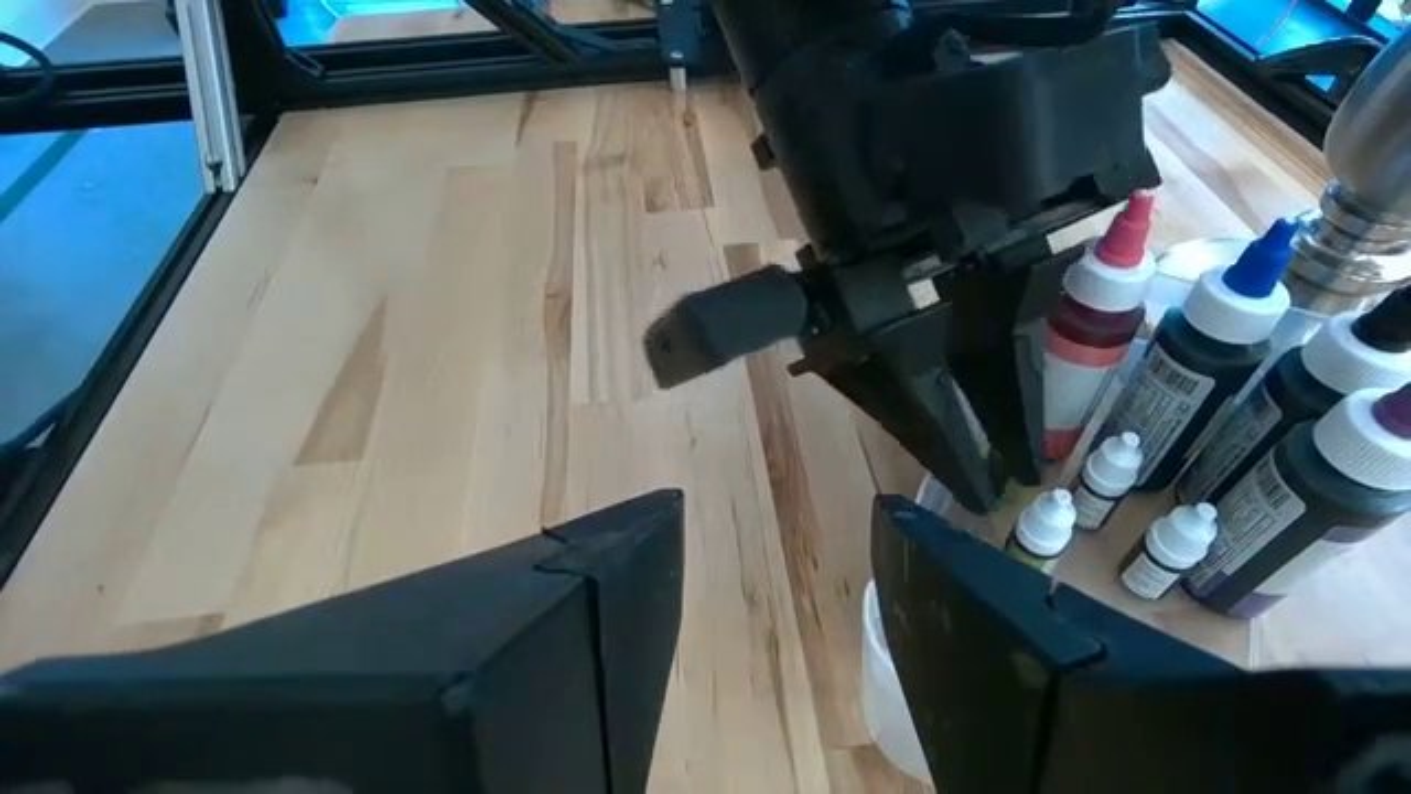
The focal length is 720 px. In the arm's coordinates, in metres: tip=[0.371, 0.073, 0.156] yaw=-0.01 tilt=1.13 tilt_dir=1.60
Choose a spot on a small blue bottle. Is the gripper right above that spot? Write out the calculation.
Small blue bottle: pixel (1207, 351)
Spot straight below the gripper: below the picture
Error right in the picture ≈ 0.148 m
Error up in the picture ≈ 0.115 m
Picture right, in the arm's axes = (cos(yaw), sin(yaw)) = (cos(-0.01), sin(-0.01)) = (1.000, -0.010)
Picture up, in the arm's axes = (-sin(yaw), cos(yaw)) = (0.010, 1.000)
Move = error right × picture right + error up × picture up = 0.148 × (1.000, -0.010) + 0.115 × (0.010, 1.000) = (0.149, 0.114) m
New position = tip + move = (0.371, 0.073) + (0.149, 0.114) = (0.520, 0.187) m
Distance to move = √(0.149² + 0.114²) = 0.188 m
Lined up (within 0.02 m)? 0.188 ≥ 0.02, so no
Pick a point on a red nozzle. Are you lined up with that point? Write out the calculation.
Red nozzle: pixel (1118, 252)
Spot straight below the gripper: below the picture
Error right in the picture ≈ 0.119 m
Error up in the picture ≈ 0.136 m
Picture right, in the arm's axes = (cos(yaw), sin(yaw)) = (cos(-0.01), sin(-0.01)) = (1.000, -0.010)
Picture up, in the arm's axes = (-sin(yaw), cos(yaw)) = (0.010, 1.000)
Move = error right × picture right + error up × picture up = 0.119 × (1.000, -0.010) + 0.136 × (0.010, 1.000) = (0.120, 0.135) m
New position = tip + move = (0.371, 0.073) + (0.120, 0.135) = (0.491, 0.208) m
Distance to move = √(0.120² + 0.135²) = 0.181 m
Lined up (within 0.02 m)? 0.181 ≥ 0.02, so no
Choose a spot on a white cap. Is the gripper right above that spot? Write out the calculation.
White cap: pixel (1050, 517)
Spot straight below the gripper: below the picture
Error right in the picture ≈ 0.092 m
Error up in the picture ≈ 0.076 m
Picture right, in the arm's axes = (cos(yaw), sin(yaw)) = (cos(-0.01), sin(-0.01)) = (1.000, -0.010)
Picture up, in the arm's axes = (-sin(yaw), cos(yaw)) = (0.010, 1.000)
Move = error right × picture right + error up × picture up = 0.092 × (1.000, -0.010) + 0.076 × (0.010, 1.000) = (0.093, 0.075) m
New position = tip + move = (0.371, 0.073) + (0.093, 0.075) = (0.464, 0.148) m
Distance to move = √(0.093² + 0.075²) = 0.119 m
Lined up (within 0.02 m)? 0.119 ≥ 0.02, so no
